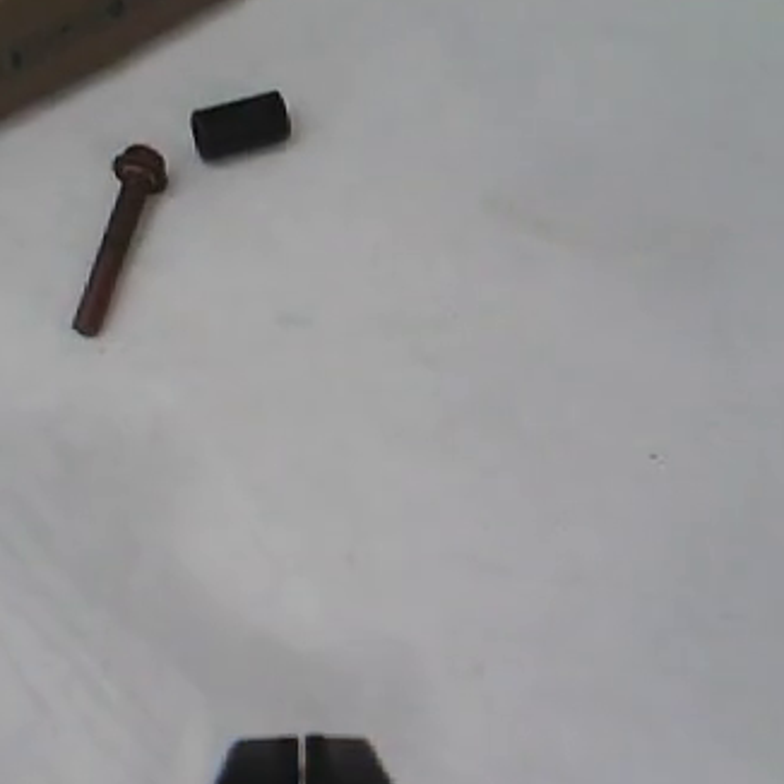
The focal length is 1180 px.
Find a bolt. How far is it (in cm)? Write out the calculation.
Pixel: (138, 164)
Opposite edges: (102, 327), (147, 147)
Size in the image = √((147 - 102)² + (327 - 147)²) = 186 px
True size ≈ 6.6 cm
Distance = focal length × true size / size in the image = 1180 × 6.6 / 186 = 41.9 cm
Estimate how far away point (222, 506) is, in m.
0.382
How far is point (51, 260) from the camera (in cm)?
41.5
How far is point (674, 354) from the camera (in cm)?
40.6
